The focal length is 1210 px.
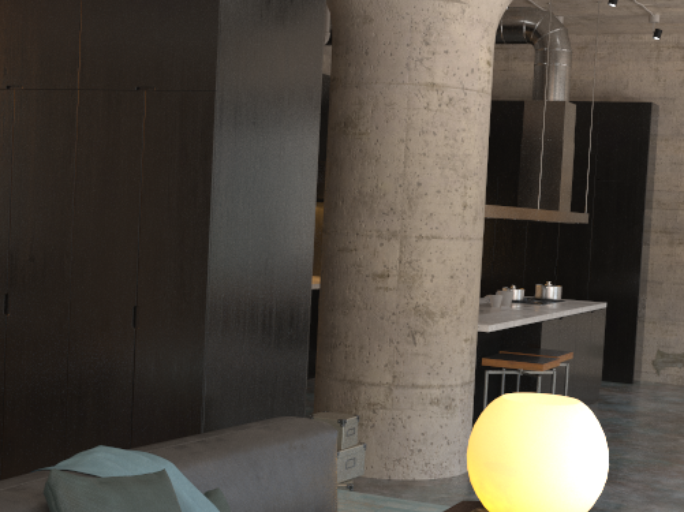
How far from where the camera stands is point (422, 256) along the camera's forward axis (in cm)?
763

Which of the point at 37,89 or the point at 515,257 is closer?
the point at 37,89

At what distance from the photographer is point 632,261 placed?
42.3 ft

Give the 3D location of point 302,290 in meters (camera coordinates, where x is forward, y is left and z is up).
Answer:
(6.10, 0.20, -0.17)

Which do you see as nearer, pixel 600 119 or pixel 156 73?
pixel 156 73

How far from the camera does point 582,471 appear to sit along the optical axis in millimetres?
3736

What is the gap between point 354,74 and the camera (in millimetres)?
7742

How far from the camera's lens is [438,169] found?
764 centimetres

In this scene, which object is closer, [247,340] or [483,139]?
[247,340]

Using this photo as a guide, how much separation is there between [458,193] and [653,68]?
20.7ft

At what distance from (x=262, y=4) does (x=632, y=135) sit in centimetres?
808

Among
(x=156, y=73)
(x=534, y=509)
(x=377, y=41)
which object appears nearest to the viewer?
(x=534, y=509)

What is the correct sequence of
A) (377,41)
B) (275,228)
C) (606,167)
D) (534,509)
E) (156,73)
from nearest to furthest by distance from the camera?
(534,509)
(156,73)
(275,228)
(377,41)
(606,167)

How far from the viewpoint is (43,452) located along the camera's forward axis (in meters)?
5.68

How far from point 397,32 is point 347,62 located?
41 centimetres

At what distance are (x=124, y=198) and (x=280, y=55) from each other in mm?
1009

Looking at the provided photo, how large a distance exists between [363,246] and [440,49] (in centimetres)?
132

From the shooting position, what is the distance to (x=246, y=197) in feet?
18.2

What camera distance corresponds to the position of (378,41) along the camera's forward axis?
7629 mm

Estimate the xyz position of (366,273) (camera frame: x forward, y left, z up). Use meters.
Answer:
(7.68, -0.16, -0.11)

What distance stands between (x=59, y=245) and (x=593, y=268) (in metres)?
8.46

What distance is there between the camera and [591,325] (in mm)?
11050

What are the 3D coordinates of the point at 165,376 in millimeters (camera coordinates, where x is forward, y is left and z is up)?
(5387, 780, -534)
